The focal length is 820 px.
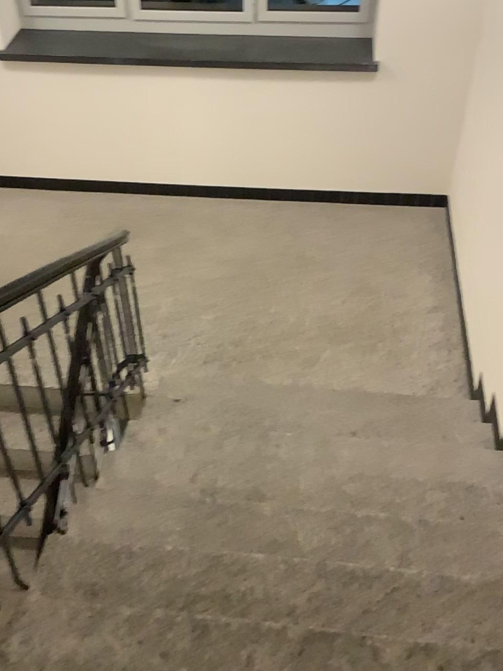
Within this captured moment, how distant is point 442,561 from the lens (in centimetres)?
253

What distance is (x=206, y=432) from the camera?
3.54 meters

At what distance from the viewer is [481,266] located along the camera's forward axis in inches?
146

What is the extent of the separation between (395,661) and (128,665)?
0.66 metres

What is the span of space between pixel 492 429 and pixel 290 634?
1.60m

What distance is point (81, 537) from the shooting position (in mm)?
2572

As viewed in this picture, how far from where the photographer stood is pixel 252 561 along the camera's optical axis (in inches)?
98.7

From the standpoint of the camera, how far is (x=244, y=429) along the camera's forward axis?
358cm

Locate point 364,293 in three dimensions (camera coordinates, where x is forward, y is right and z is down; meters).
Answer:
(4.90, 0.67, -0.25)

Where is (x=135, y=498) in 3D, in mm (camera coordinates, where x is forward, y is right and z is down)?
(2891, -408, 576)

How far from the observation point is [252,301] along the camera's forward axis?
485 centimetres

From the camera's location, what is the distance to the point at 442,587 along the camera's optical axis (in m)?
2.39

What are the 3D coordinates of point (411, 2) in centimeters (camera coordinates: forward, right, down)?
(471, 92, -191)

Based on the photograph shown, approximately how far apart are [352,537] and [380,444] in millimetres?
856

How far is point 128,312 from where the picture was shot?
11.9 feet
